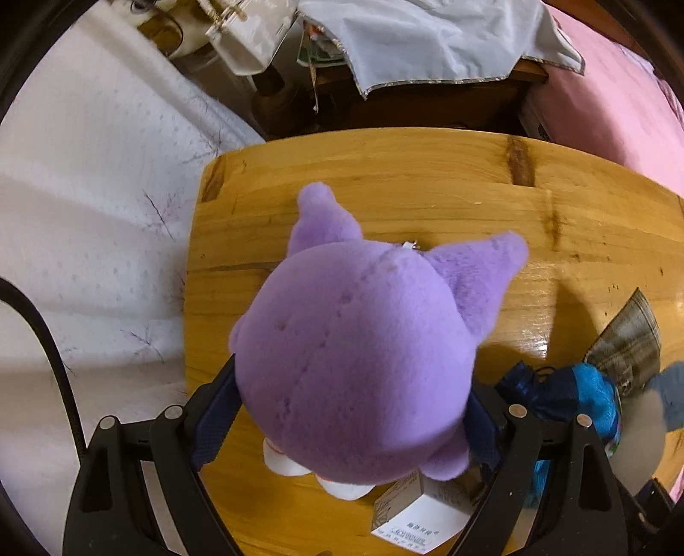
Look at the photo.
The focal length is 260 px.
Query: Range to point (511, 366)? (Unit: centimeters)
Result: 11.8
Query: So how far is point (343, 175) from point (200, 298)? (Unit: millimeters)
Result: 121
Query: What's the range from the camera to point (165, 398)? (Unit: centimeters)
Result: 23.9
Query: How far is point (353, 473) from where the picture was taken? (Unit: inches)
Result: 2.6
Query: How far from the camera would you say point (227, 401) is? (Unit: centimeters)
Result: 8.1
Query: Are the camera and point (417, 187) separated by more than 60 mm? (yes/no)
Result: yes
